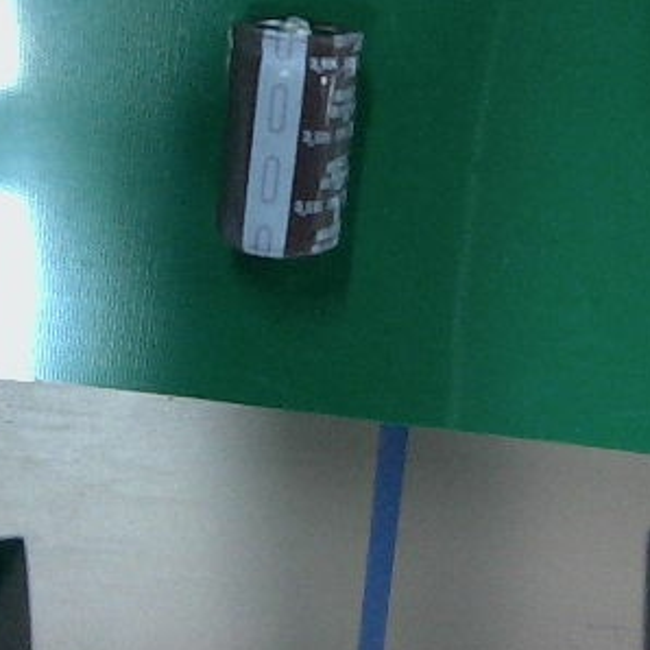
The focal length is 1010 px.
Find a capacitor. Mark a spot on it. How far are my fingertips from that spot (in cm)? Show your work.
Where the fingertips would meet: at (328, 553), depth ~ 16.0 cm
Capacitor: at (295, 68), depth ~ 23.0 cm
Forward = object depth - fingertip depth = 23.0 - 16.0 = 7.0 cm
Right of the fingertips ~ -0.2 cm
Down from the fingertips ~ -8.5 cm
Distance = sqrt(forward**2 + right**2 + down**2) = sqrt(7.0**2 + (-0.2)**2 + (-8.5)**2) = 11.0 cm
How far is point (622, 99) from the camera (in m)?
0.247
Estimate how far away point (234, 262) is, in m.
0.258
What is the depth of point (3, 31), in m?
0.242
